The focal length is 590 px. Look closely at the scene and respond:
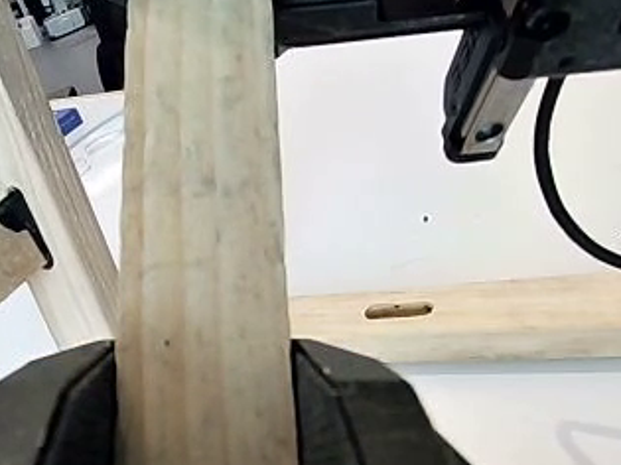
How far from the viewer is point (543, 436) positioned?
9.79 inches

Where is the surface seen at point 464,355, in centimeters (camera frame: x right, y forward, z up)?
(6.9, 28.7, -5.7)

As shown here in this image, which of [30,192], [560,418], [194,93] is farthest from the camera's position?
[560,418]

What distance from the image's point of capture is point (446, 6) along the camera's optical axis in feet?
0.441

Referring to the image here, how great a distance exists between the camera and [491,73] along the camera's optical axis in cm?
14.1

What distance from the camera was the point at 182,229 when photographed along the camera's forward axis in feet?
0.325

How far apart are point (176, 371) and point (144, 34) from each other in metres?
0.064

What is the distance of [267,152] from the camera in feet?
0.352

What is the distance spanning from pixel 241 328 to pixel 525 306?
0.716 ft

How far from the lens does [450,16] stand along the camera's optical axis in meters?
0.135

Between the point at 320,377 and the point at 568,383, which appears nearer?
the point at 320,377

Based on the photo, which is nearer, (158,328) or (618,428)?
(158,328)

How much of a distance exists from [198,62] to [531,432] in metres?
0.209

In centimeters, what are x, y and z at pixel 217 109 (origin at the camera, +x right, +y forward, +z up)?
(-1.7, 10.9, 2.2)

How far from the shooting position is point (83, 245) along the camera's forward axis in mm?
208

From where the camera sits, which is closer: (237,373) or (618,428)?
(237,373)

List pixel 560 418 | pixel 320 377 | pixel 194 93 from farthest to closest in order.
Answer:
pixel 560 418
pixel 194 93
pixel 320 377

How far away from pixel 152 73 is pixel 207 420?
63mm

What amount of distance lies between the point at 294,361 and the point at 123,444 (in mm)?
30

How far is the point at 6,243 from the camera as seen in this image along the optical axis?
193 millimetres

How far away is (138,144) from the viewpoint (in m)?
0.105

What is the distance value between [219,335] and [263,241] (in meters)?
0.018

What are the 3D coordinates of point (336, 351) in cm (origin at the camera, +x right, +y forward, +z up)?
(0.4, 9.1, -1.8)
